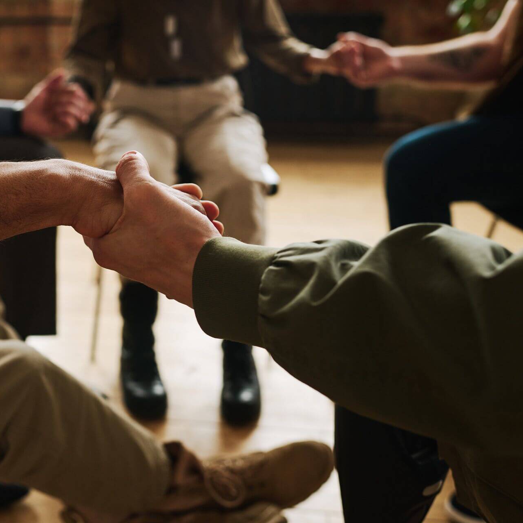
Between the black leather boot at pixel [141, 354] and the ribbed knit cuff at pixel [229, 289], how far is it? 0.86 m
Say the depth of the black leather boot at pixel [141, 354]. 1.97 m
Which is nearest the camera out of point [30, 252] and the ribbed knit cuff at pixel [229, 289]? the ribbed knit cuff at pixel [229, 289]
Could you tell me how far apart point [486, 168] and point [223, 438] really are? 0.64 m
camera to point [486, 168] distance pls 1.77 m
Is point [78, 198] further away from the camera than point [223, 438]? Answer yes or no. no
